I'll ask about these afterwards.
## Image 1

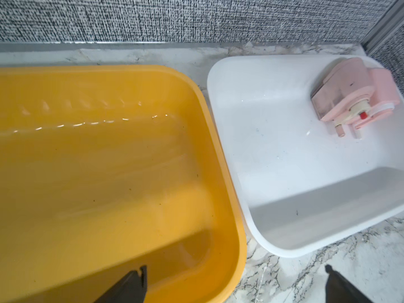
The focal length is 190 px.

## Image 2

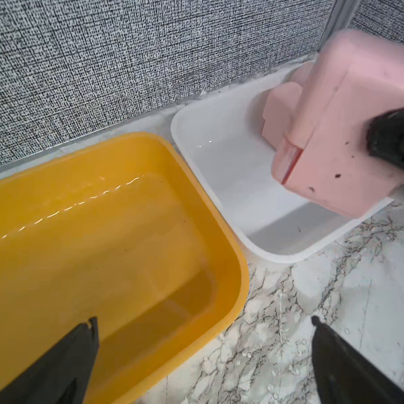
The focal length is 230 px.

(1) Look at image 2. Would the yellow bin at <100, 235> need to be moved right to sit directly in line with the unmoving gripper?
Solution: yes
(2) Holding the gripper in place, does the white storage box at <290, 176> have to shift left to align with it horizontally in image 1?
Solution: yes
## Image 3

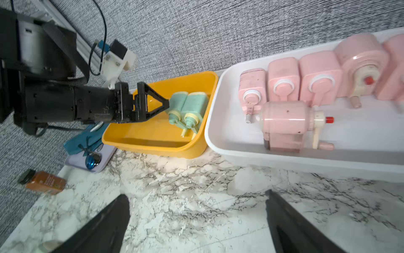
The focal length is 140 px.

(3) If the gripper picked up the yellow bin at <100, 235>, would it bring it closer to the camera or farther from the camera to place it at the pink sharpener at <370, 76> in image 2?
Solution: closer
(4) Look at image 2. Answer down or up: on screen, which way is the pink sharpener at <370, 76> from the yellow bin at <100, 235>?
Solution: up
